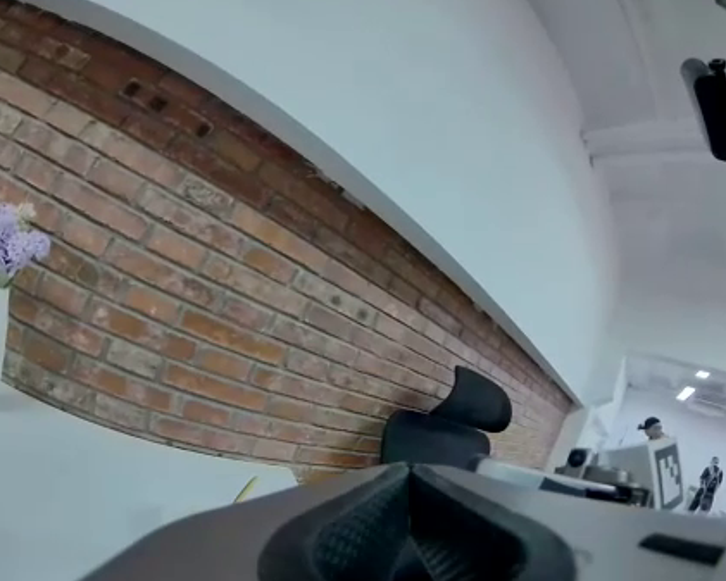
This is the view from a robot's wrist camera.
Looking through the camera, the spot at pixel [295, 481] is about 0.54 m away.
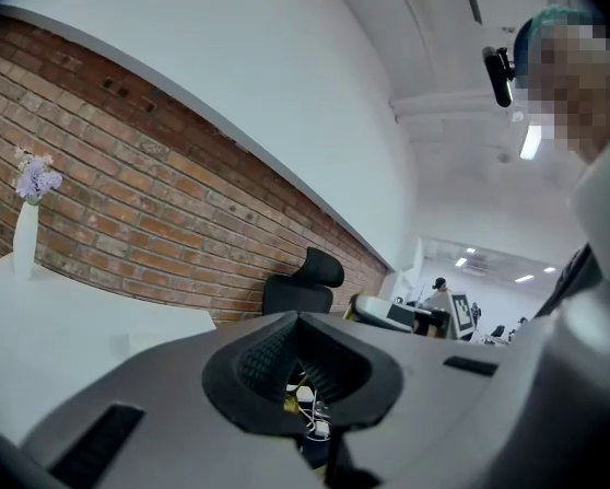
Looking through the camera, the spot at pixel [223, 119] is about 0.41 m away.
